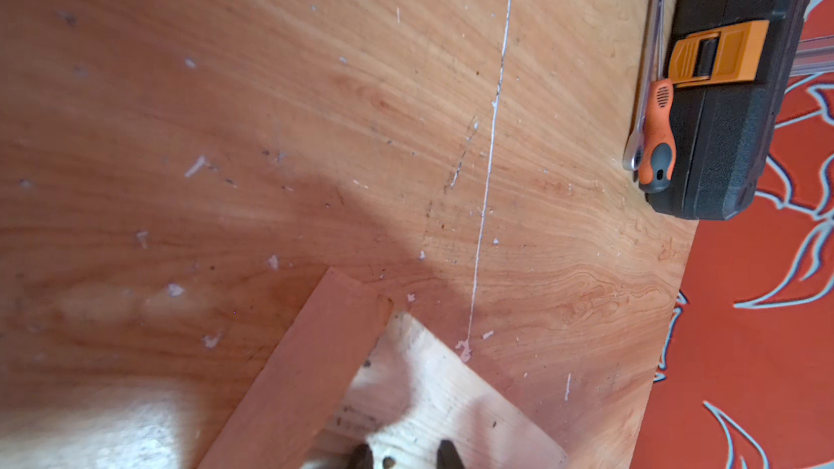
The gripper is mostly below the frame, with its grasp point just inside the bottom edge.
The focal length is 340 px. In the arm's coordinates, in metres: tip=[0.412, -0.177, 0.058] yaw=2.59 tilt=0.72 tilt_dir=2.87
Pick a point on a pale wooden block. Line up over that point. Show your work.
Pale wooden block: pixel (434, 388)
Where the gripper would land: (390, 448)
Offset right in the image: about 0.018 m
Offset up in the image: about 0.011 m
Image right, in the arm's axes = (cos(yaw), sin(yaw)) = (cos(2.59), sin(2.59)) = (-0.852, 0.524)
Image up, in the arm's axes = (-sin(yaw), cos(yaw)) = (-0.524, -0.852)
Move = offset right * image right + offset up * image up = 0.018 * (-0.852, 0.524) + 0.011 * (-0.524, -0.852) = (-0.021, 0.000) m
Goal = tip + move = (0.412, -0.177) + (-0.021, 0.000) = (0.391, -0.177) m
Distance to move = sqrt((-0.021)^2 + 0.000^2) = 0.021 m
Lined up already (within 0.02 m)? 0.021 >= 0.02, so no
